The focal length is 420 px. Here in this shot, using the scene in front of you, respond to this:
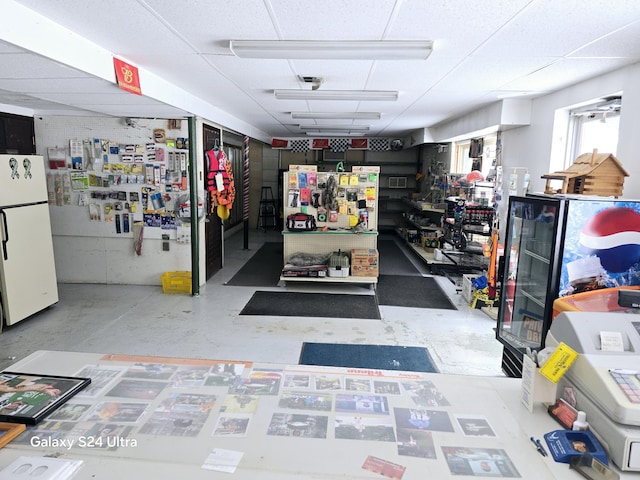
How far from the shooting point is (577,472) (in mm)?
1458

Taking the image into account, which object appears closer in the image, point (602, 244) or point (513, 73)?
point (602, 244)

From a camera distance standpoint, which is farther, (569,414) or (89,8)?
(89,8)

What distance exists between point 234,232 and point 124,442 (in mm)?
9650

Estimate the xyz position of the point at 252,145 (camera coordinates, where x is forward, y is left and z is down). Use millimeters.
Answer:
(12133, 1960, -2744)

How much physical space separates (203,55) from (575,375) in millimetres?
3397

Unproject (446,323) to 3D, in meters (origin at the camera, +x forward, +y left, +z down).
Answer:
(4.89, -1.48, 0.98)

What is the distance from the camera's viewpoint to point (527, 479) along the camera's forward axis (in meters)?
1.42

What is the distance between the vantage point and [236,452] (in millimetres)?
1528

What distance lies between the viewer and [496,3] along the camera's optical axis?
229cm

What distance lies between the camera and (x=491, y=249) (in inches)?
215

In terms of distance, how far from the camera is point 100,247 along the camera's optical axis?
20.4 ft

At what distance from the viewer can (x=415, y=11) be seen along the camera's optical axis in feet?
7.97

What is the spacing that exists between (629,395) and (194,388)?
1.76 m

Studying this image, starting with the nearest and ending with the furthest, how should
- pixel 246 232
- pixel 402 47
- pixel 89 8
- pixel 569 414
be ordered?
pixel 569 414 < pixel 89 8 < pixel 402 47 < pixel 246 232

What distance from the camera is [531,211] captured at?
326 cm

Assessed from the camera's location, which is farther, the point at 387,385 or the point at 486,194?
the point at 486,194

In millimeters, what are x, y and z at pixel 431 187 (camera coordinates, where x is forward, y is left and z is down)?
(10297, -2748, -1294)

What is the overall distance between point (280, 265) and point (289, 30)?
526cm

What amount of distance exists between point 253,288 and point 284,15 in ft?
14.1

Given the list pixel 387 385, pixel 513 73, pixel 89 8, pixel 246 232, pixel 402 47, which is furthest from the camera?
pixel 246 232

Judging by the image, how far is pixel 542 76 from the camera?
397 cm

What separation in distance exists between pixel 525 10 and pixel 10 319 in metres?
5.39
